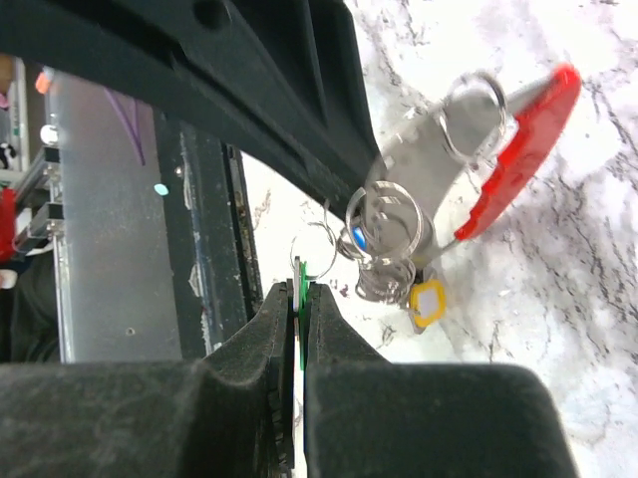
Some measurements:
Which is nearer to the camera, would you say: the surface at [334, 253] or the surface at [565, 174]? Answer in a sentence.
That would be the surface at [565, 174].
Which is nearer to the camera, would you say: the surface at [215, 408] or the surface at [391, 182]? Answer in a sentence.
That would be the surface at [215, 408].
Which is nearer to the camera, would you say: the surface at [285, 265] or the surface at [251, 77]? Answer in a sentence.
That would be the surface at [251, 77].
Quick one: depth of the surface at [169, 236]? Tell me briefly.
Somewhere near 46.4 centimetres.
